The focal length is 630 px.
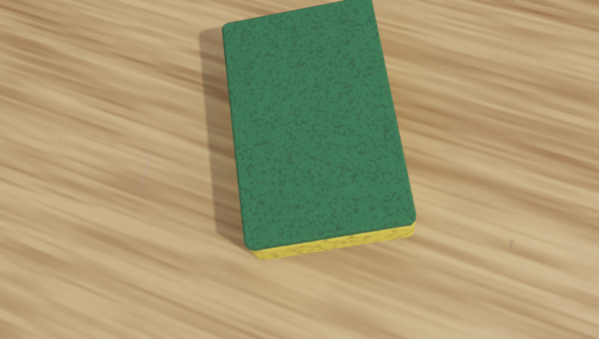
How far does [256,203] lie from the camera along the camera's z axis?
24.0cm

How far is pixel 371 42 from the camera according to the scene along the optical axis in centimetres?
25.7

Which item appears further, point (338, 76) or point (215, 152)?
point (215, 152)

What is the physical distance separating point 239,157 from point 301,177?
1.04 inches

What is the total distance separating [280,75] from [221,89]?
0.134 ft

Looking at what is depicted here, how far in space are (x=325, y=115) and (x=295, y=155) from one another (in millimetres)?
20

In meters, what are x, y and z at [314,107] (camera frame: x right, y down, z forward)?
(0.006, -0.024, 0.251)

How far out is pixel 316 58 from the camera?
25.8 centimetres

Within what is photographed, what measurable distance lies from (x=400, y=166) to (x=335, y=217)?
0.031m

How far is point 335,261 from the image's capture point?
0.254m

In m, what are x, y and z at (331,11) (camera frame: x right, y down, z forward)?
(0.013, -0.066, 0.264)

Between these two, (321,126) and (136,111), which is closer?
(321,126)

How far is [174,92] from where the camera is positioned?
11.41 inches

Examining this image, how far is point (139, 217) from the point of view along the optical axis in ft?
0.890

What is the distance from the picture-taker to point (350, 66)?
0.835ft

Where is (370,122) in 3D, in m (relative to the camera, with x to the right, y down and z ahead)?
(0.028, -0.018, 0.245)

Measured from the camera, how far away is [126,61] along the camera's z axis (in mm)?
299

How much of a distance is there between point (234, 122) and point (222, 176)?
0.099 feet

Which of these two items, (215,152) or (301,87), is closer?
(301,87)

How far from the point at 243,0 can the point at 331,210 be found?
4.83 inches

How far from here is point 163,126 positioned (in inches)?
11.21
